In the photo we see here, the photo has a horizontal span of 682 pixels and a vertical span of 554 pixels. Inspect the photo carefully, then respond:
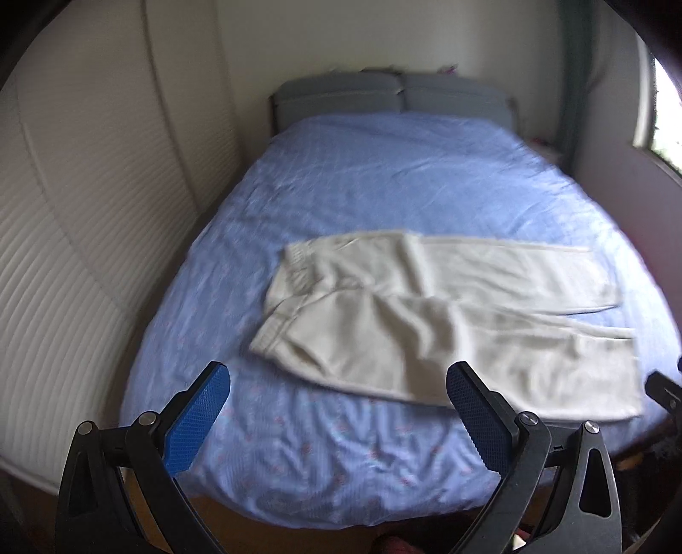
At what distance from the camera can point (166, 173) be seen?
3.730ft

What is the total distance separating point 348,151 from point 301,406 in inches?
42.61

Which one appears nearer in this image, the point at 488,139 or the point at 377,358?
the point at 377,358

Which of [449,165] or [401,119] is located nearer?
[449,165]

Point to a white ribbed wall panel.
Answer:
(64, 256)

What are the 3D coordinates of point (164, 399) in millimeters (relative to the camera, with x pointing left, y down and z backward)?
(336, 218, -400)

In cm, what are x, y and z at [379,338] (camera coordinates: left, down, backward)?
(-7.3, 8.7, -43.9)

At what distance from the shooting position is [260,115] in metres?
1.804

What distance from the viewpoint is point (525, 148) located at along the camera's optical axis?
1184mm

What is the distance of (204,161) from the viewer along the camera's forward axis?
1483 mm

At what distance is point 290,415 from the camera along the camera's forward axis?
1.243ft

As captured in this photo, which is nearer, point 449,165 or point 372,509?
point 372,509

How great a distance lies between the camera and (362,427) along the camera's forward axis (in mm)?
357

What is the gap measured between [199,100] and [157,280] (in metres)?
1.257

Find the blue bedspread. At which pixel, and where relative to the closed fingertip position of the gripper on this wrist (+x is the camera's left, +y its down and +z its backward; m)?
[375, 179], offset (-0.138, -0.413, -0.729)

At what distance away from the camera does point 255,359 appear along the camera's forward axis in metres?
0.448

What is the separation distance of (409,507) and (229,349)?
0.420 meters

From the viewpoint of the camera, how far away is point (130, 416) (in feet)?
1.215

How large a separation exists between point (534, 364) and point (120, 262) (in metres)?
1.426
